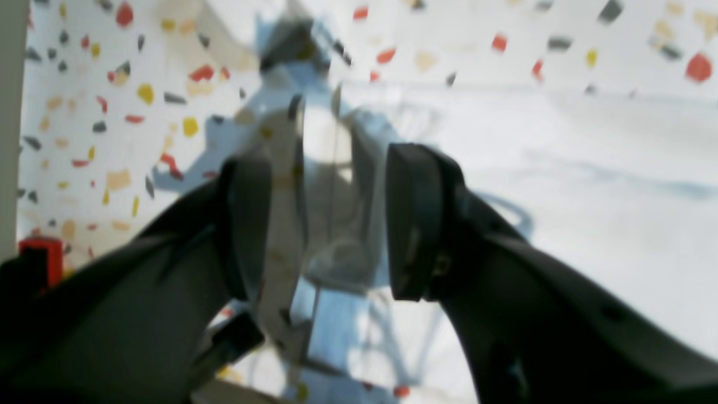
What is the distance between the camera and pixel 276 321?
0.221m

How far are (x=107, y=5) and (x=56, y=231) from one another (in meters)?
0.156

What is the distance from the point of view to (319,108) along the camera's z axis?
0.205 m

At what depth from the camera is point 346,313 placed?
0.700 ft

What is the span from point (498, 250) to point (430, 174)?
0.025 metres

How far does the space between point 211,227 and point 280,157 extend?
132mm

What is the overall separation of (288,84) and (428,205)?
149mm

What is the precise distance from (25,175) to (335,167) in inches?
8.81

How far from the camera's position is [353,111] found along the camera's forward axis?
0.661ft

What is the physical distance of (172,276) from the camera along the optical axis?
7.2 cm

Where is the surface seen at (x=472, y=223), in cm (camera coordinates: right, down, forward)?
(2.5, 0.5, 8.2)

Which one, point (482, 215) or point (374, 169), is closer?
point (482, 215)

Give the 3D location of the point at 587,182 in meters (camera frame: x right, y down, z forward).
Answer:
(0.114, -0.010, 0.188)

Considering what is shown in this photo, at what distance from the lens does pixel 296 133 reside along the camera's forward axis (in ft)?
0.682

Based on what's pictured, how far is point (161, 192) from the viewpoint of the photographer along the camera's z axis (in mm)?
225

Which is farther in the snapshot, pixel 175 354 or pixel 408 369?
pixel 408 369

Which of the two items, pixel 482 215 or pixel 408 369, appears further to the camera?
pixel 408 369

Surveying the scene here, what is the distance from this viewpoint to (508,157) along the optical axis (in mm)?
193

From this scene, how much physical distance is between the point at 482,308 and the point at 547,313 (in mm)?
18

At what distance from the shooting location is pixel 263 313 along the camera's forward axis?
223 mm

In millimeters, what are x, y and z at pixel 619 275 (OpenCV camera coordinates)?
(129, 37, 189)
